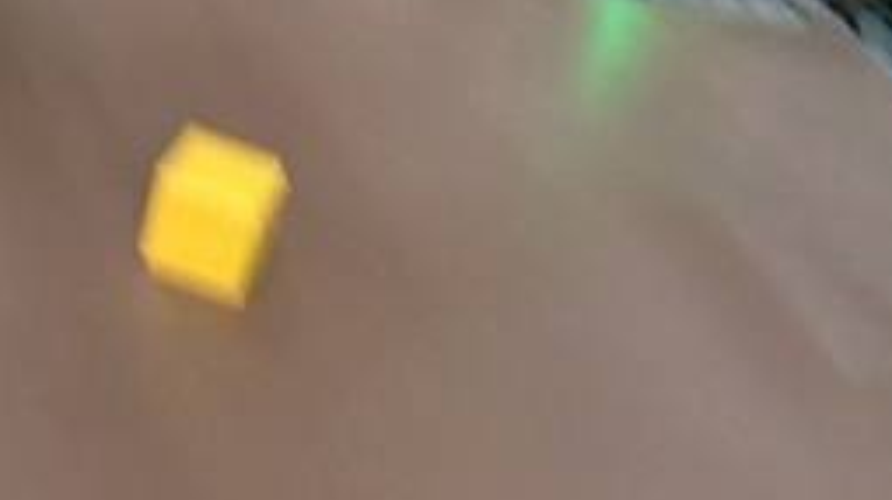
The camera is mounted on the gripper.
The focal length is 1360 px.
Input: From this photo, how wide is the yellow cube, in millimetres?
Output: 58 millimetres
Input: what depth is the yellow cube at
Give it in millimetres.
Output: 620 millimetres
